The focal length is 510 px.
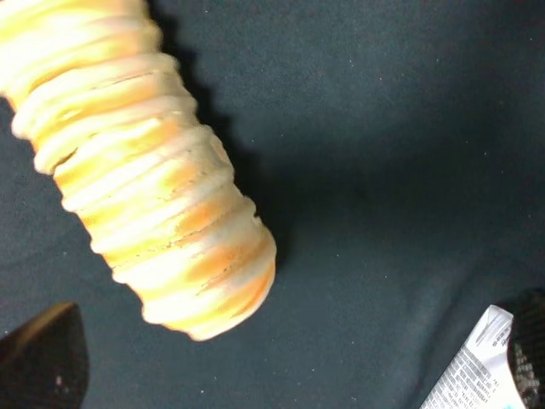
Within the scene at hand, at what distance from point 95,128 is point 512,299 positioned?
0.204 metres

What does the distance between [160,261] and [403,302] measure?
0.125 m

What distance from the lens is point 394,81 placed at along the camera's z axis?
8.72 inches

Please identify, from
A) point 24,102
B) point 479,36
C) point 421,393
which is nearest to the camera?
point 421,393

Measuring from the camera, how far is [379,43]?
8.59 inches

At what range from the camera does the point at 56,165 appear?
17.2cm

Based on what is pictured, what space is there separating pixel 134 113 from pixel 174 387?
0.134m

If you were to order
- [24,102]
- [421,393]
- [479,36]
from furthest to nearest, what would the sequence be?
[479,36] > [24,102] > [421,393]

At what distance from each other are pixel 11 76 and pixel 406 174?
0.520 ft

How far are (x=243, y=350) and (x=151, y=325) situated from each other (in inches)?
5.57

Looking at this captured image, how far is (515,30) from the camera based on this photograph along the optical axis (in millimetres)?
223

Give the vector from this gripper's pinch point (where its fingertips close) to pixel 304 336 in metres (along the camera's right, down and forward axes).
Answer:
(0.009, 0.031, 0.120)

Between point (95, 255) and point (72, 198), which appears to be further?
point (95, 255)

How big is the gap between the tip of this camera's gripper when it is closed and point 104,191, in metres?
0.083

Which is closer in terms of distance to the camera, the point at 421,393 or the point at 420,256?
the point at 421,393

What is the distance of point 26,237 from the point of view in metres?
0.218

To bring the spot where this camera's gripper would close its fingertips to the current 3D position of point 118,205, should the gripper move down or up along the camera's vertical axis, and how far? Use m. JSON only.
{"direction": "up", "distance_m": 0.031}

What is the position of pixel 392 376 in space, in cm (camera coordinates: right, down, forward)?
(2.0, 3.0, 9.1)

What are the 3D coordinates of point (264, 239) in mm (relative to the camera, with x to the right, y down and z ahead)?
(-5, 13, 199)

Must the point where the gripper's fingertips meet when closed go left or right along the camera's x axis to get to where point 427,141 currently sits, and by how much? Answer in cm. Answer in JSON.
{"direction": "right", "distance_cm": 6.3}

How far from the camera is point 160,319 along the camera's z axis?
0.180m

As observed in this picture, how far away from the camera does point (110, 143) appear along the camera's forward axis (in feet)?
0.551

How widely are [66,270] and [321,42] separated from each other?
145 mm

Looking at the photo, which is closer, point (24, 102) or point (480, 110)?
point (24, 102)

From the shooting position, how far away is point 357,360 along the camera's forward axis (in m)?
0.249

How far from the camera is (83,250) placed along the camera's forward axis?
0.222 m

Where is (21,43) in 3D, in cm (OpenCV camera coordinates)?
(-8.2, -5.2, 16.7)
